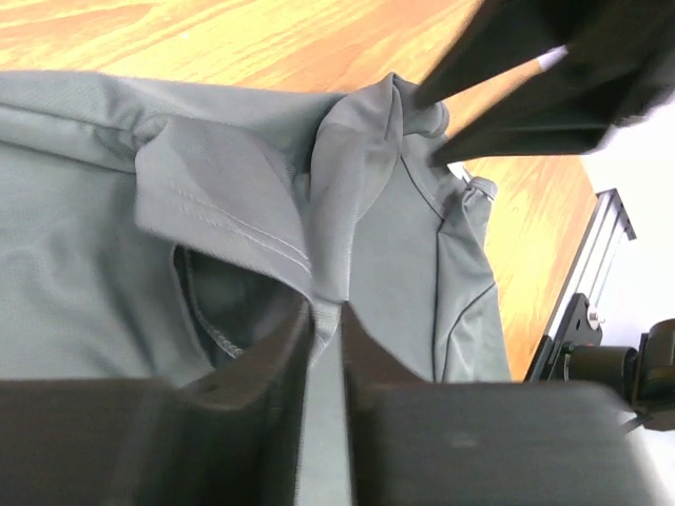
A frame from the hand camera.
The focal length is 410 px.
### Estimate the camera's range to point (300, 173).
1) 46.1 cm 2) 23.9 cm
2) 23.9 cm

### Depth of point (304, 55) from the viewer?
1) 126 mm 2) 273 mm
2) 273 mm

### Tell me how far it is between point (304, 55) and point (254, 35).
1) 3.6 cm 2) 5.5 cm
1) 3.6 cm

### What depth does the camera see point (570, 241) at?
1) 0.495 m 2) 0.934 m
1) 0.495 m

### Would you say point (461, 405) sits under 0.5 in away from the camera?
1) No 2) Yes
1) No

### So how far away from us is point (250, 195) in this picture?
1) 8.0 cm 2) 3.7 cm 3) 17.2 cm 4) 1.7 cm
3) 17.2 cm

